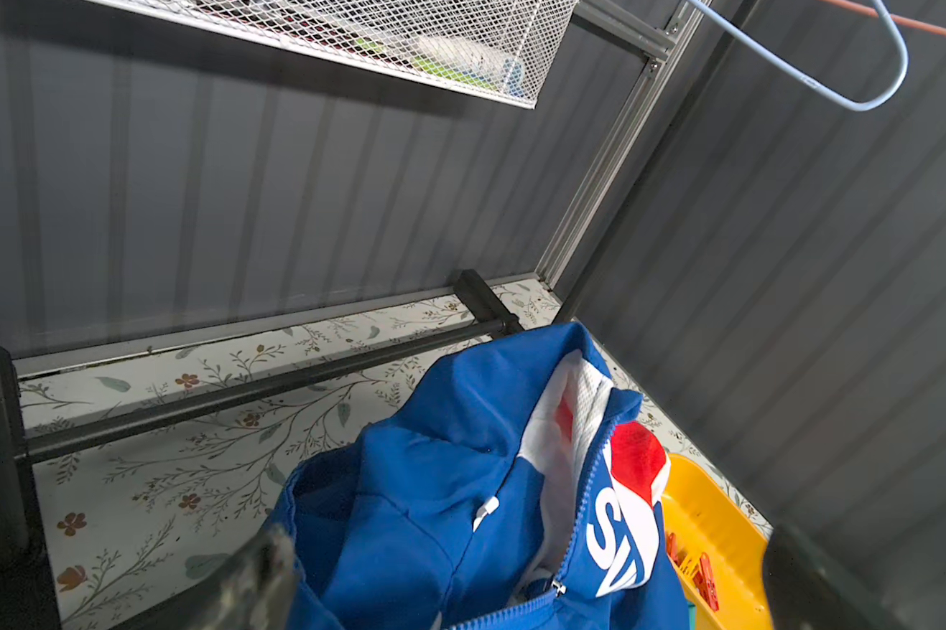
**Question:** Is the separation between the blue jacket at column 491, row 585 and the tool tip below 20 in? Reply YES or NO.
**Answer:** YES.

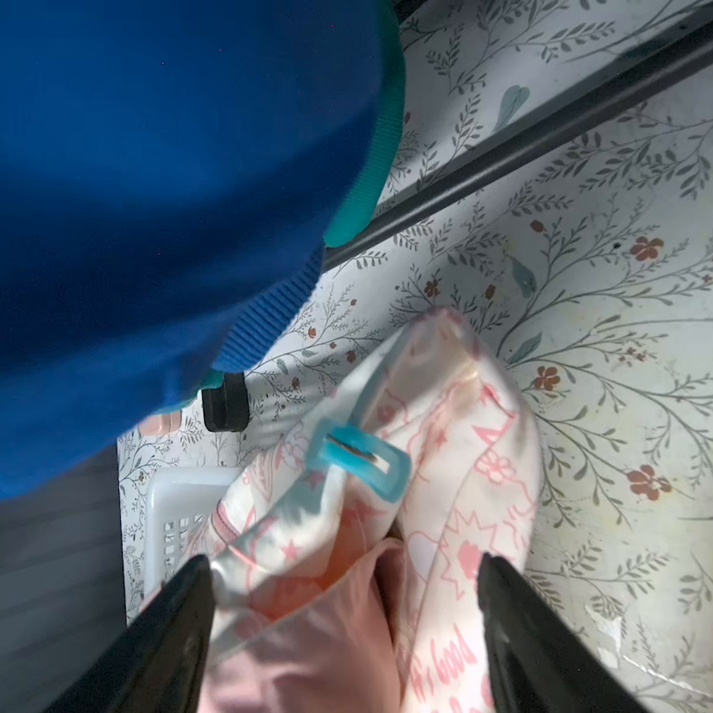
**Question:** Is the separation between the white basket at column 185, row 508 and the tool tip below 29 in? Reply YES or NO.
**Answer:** YES.

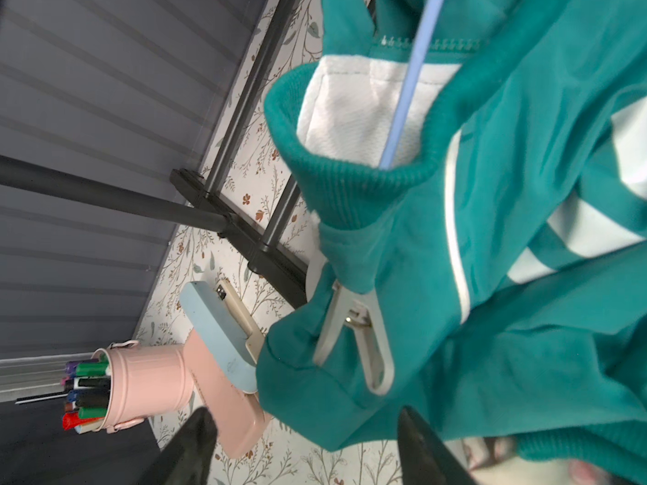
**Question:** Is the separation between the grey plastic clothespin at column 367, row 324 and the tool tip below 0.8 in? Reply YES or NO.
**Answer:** NO.

